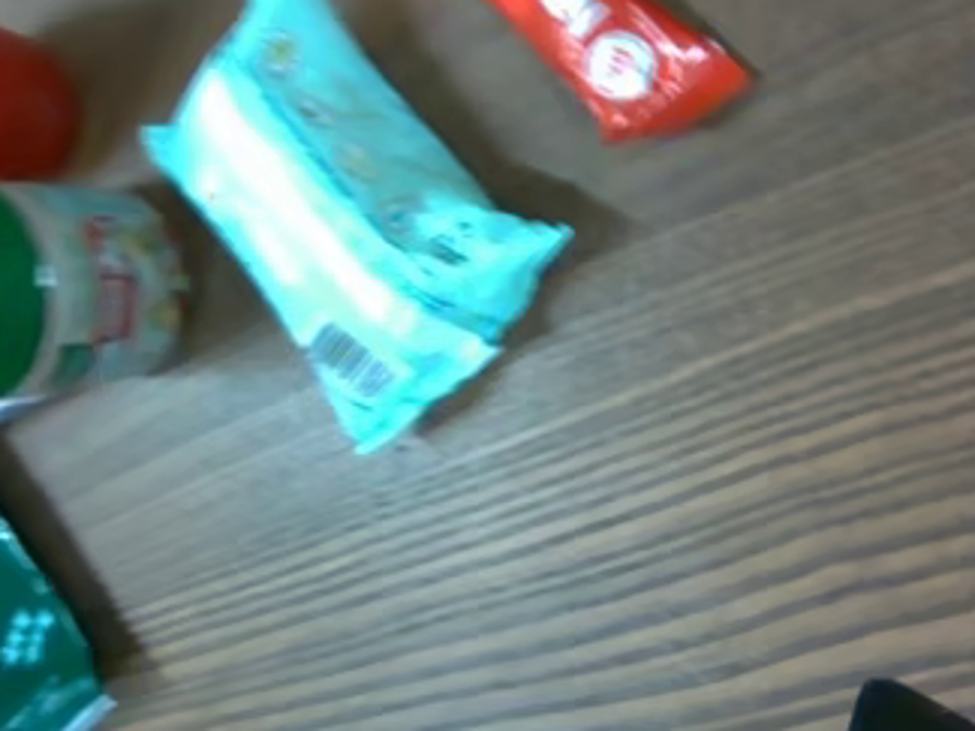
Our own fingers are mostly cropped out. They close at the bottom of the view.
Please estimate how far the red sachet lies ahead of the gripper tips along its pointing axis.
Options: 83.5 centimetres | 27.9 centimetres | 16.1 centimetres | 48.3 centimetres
16.1 centimetres
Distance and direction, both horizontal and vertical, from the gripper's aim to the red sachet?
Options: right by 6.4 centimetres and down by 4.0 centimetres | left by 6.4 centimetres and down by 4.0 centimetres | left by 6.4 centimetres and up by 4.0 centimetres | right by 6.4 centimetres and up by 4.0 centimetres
right by 6.4 centimetres and up by 4.0 centimetres
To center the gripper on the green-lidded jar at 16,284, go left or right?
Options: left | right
left
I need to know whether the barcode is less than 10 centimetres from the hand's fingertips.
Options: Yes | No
No
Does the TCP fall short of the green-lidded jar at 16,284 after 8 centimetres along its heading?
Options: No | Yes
Yes
